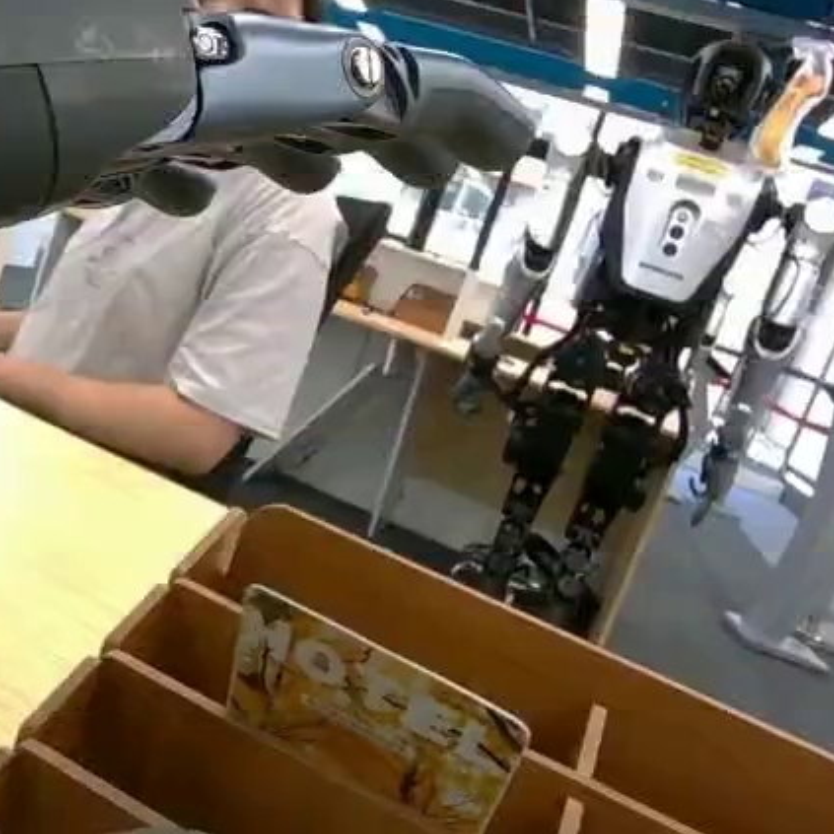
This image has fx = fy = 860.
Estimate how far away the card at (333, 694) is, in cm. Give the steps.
Real size ≈ 4.6 cm
Opposite edges: (236, 641), (506, 788)
Apparent size = √((506 − 236)² + (788 − 641)²) = 307 px
Distance = focal length × real size / apparent size = 860 × 4.6 / 307 = 12.9 cm
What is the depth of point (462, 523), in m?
2.762
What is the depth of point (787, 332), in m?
1.808
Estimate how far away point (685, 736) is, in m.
0.165
